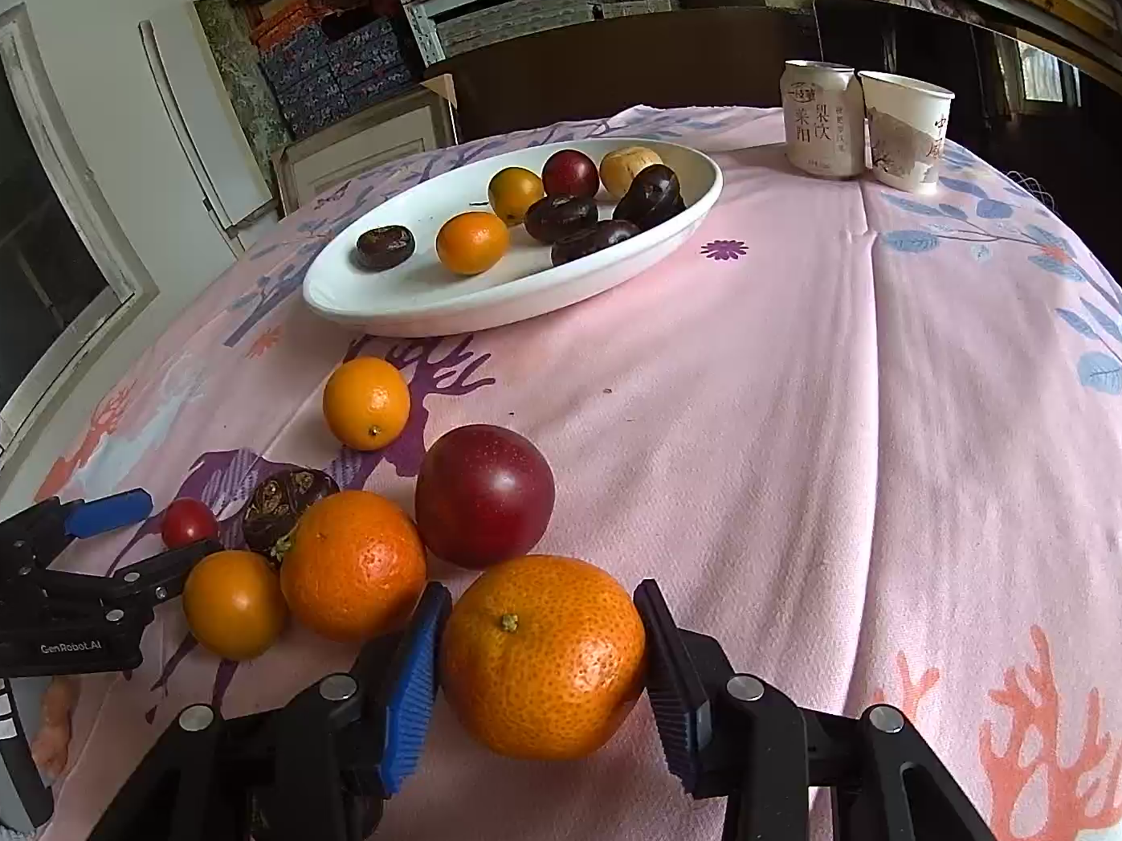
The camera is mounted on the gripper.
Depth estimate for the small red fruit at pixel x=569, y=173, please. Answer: Maybe 27.3 cm.
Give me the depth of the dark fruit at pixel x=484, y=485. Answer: It's about 12.4 cm away.
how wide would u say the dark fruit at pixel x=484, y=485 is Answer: Best guess: 3.7 cm.
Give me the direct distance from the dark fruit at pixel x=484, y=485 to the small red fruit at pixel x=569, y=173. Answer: Looks like 24.5 cm.
